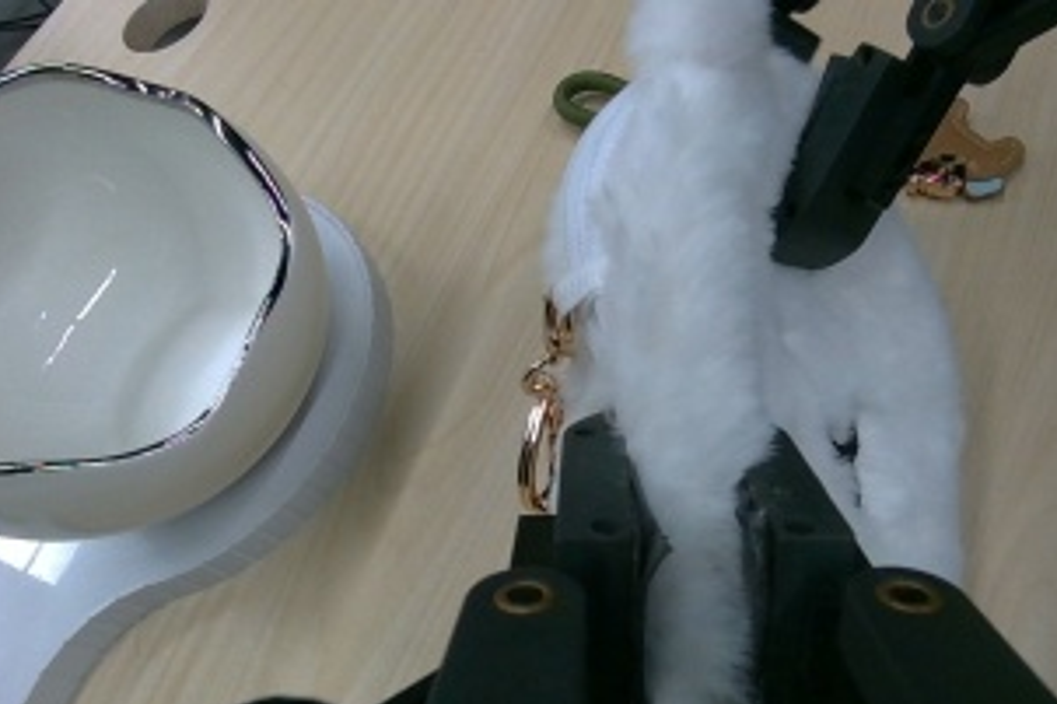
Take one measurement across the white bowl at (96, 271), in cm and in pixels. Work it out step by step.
Physical span ≈ 13.3 cm
Edge pixels: (98, 71), (98, 534)
Apparent span = 534 - 71 = 463 px
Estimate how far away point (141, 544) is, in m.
0.248
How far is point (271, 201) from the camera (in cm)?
21.5
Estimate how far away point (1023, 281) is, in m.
0.237
